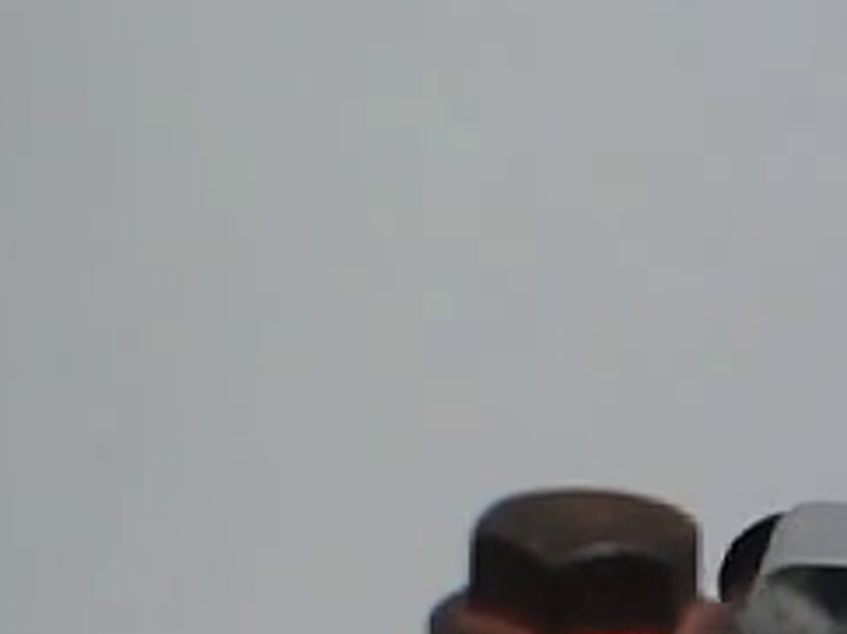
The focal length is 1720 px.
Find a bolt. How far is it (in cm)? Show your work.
Pixel: (572, 562)
Endpoints: (470, 567), (698, 567)
Apparent span = 698 - 470 = 228 px
True span: about 1.4 cm
Distance = focal length * true span / apparent span = 1720 * 1.4 / 228 = 10.6 cm
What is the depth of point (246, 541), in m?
0.704
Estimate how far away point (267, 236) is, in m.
0.671
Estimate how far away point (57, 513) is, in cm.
72.9
